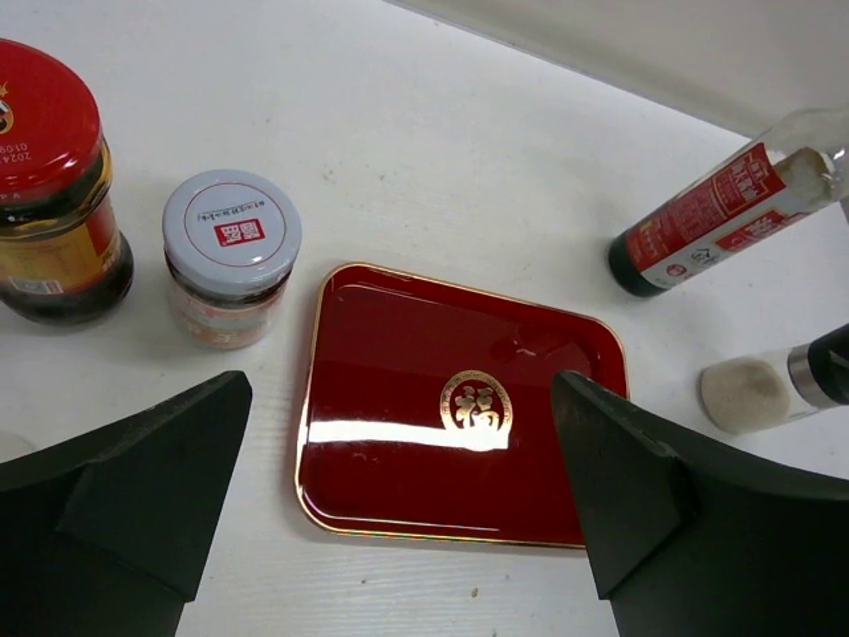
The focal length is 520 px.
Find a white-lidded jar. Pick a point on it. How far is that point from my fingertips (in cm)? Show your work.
Where the fingertips would meet: pixel (398, 383), depth ≈ 14.9 cm
White-lidded jar: pixel (231, 226), depth ≈ 23.6 cm
Ahead = object depth - fingertip depth = 23.6 - 14.9 = 8.7 cm
Right of the fingertips ≈ -7.9 cm
Down from the fingertips ≈ -6.2 cm
Straight-line distance = √(ahead² + right² + down²) = √(8.7² + (-7.9)² + (-6.2)²) = 13.3 cm
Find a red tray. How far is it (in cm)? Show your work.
Position in the image: (429, 437)
Edge pixels: (444, 537), (481, 292)
Span in the image = √((481 - 444)² + (537 - 292)²) = 248 px
True span ≈ 16.7 cm
Depth = focal length · true span / span in the image = 520 · 16.7 / 248 = 35.0 cm
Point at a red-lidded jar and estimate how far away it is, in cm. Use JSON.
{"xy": [66, 258], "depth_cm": 22.4}
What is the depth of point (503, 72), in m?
0.50
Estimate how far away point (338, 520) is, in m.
0.29
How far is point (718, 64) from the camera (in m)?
0.57
